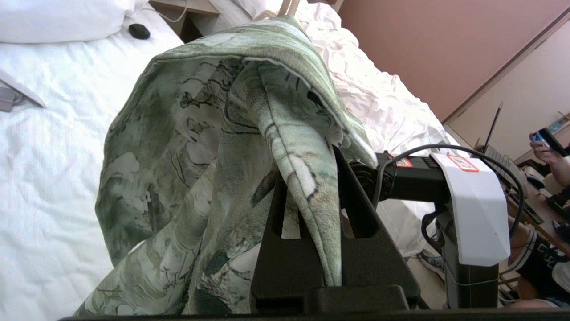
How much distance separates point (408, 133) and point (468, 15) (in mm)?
2040

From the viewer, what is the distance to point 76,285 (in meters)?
0.444

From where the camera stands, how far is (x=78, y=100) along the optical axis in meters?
0.683

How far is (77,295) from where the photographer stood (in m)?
0.437

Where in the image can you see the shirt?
(195, 134)

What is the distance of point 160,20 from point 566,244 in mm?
1789

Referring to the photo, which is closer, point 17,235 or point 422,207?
point 17,235

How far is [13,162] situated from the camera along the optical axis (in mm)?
519

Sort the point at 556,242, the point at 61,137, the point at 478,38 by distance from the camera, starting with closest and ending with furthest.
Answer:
the point at 61,137 → the point at 556,242 → the point at 478,38

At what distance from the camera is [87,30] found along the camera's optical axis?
2.616 feet

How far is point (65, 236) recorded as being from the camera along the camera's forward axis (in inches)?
18.94

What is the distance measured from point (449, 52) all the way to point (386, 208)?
227.2 cm

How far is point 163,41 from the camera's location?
101.6 cm

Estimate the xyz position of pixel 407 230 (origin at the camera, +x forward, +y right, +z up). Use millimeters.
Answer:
(1167, 504, -269)

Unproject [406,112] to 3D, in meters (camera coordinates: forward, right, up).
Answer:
(1.358, 0.582, 0.243)

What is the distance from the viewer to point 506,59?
8.406 ft

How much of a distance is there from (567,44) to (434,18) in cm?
117.2
